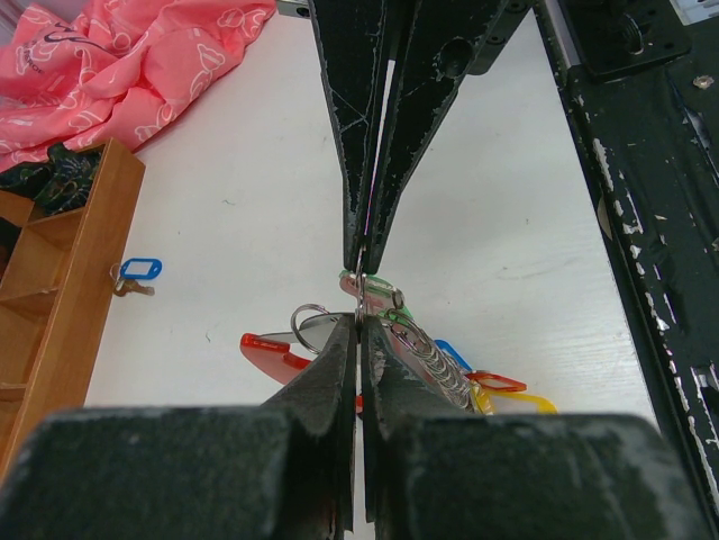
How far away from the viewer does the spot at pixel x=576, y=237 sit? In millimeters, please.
About 295 millimeters
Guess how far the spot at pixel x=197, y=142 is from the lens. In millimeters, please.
About 482 millimeters
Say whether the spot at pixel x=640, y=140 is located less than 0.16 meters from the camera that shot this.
No
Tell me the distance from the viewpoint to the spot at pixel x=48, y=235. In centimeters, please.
About 45.1 centimeters
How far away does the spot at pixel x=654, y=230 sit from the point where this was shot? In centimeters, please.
About 27.7 centimeters
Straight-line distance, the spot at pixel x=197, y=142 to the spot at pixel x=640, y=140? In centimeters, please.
About 42.2 centimeters
